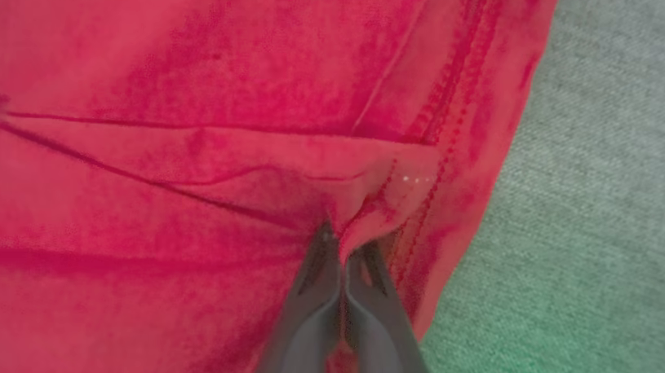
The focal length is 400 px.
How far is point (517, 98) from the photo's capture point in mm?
89

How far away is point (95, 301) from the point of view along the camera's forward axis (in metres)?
0.10

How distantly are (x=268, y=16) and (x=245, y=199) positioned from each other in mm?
44

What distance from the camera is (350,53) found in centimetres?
9.3

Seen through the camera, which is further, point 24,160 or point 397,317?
point 24,160

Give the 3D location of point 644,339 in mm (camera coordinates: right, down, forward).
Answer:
(70, 35, 90)

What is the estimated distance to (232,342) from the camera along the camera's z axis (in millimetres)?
96

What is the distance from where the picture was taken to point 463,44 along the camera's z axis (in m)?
0.09

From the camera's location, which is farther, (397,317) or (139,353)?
(139,353)

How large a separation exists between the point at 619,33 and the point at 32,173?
150 mm

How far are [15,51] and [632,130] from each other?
158 millimetres

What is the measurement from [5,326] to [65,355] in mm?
18

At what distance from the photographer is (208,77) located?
0.320 ft

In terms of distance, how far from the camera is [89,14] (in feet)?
0.33

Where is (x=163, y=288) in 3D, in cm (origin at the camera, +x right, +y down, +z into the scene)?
(-4.1, 2.5, 9.9)

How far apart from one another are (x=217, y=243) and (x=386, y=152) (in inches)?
1.79

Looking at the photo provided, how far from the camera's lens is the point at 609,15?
9.4 cm

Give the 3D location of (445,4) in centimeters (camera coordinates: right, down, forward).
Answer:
(2.6, -4.3, 9.1)

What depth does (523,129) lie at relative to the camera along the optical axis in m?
0.09

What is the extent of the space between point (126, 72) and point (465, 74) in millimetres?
82
